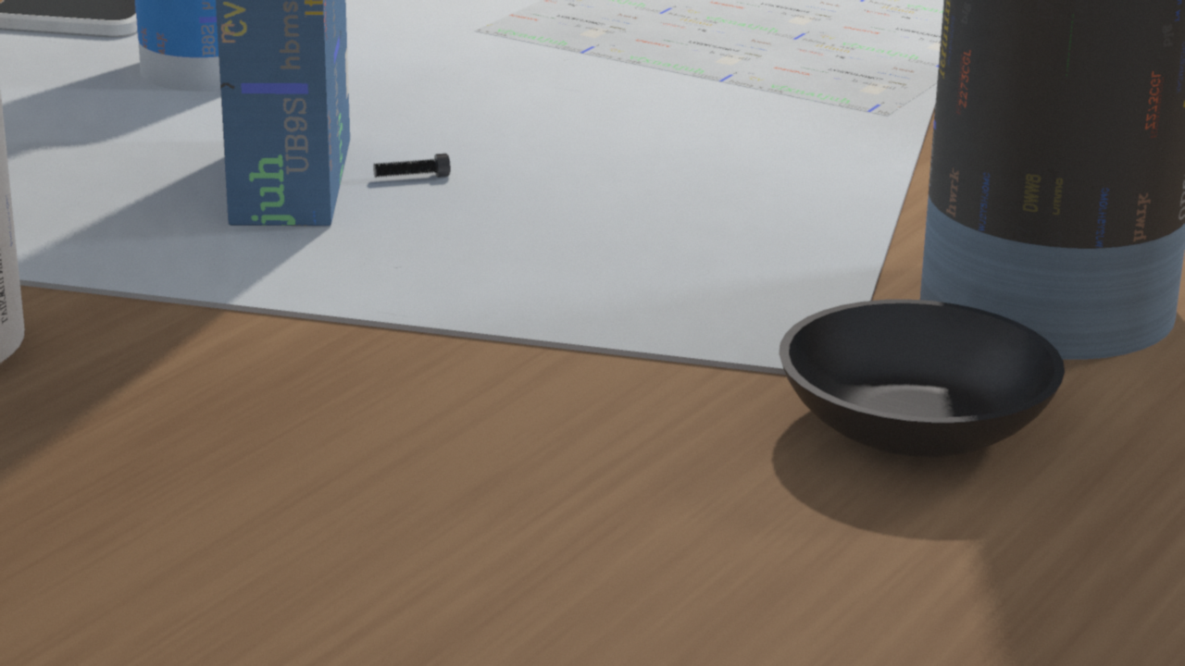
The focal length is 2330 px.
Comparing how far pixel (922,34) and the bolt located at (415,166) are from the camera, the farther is pixel (922,34).
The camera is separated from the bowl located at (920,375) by 29.4in.
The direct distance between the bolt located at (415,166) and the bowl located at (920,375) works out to 9.7in.
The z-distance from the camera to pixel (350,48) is 41.5in.
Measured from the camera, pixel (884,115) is 38.6in away.
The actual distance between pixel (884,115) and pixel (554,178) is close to 6.3in.
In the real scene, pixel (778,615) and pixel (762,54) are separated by 18.7in, point to point.
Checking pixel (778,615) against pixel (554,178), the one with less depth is pixel (778,615).
